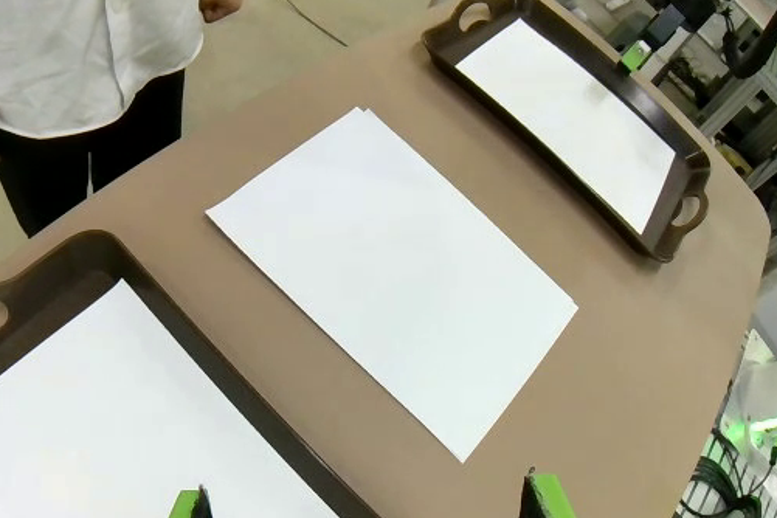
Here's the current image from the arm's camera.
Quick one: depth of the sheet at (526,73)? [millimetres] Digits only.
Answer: 652
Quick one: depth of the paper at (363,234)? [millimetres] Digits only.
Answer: 497
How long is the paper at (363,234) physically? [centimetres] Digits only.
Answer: 30.0
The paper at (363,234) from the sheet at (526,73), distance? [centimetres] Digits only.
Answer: 36.4
